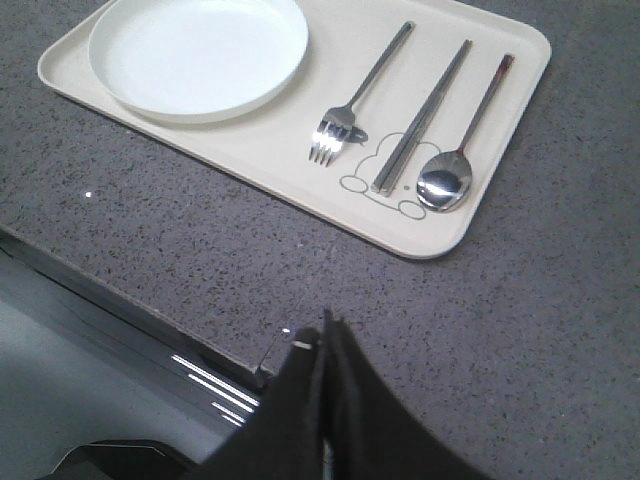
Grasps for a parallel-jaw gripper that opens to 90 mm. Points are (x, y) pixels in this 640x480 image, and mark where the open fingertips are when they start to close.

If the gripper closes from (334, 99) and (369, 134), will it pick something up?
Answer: Yes

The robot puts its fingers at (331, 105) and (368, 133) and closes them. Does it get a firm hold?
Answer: Yes

